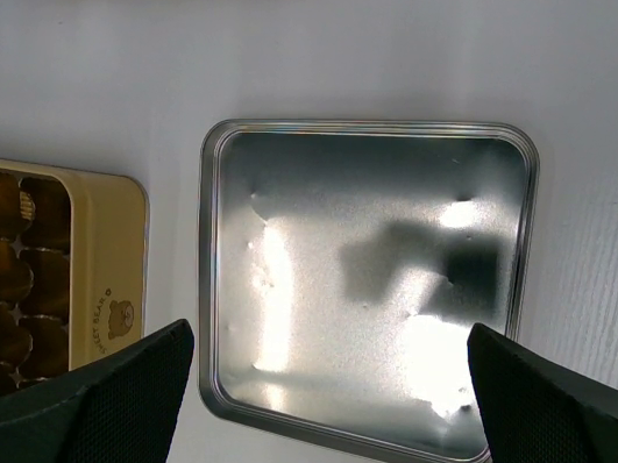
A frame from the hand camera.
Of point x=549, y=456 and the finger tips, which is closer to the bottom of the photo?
Point x=549, y=456.
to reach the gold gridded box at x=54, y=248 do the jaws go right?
nope
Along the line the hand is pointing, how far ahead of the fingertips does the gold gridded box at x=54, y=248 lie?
Approx. 10.6 centimeters.
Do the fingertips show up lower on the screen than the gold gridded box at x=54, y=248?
Yep.
